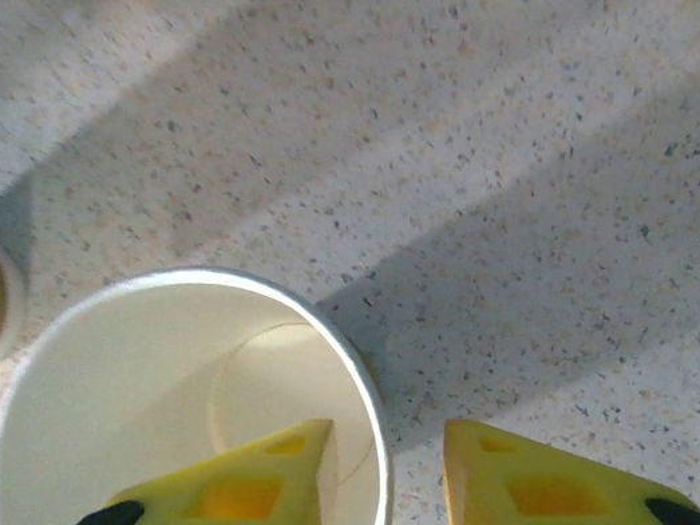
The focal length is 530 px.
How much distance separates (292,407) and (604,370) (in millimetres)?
114

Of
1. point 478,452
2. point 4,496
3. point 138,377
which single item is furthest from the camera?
point 138,377

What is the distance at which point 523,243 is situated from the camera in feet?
0.622

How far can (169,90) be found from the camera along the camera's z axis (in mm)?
222

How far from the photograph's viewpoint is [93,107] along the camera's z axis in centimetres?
22.7

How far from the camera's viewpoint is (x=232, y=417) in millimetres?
202

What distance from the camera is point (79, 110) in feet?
0.748

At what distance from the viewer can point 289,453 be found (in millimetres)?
79

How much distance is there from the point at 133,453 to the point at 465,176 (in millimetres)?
143

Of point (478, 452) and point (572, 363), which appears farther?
point (572, 363)

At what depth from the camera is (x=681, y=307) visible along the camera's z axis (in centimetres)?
17.8

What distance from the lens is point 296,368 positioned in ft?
0.655

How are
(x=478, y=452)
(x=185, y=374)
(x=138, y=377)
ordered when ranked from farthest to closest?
(x=185, y=374) → (x=138, y=377) → (x=478, y=452)

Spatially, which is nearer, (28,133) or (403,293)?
(403,293)

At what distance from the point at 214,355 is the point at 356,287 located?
0.056m

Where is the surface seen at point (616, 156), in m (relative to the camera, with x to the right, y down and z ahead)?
(0.099, -0.039, 0.187)

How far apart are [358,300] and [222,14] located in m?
0.134

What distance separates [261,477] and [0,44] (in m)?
0.253

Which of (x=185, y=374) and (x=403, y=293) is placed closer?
(x=185, y=374)

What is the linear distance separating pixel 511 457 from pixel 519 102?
0.511 feet

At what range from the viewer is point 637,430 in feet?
0.578

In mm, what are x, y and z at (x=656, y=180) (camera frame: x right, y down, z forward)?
(112, -30, 183)

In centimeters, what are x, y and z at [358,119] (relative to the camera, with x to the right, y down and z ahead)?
(0.3, -5.6, 20.6)
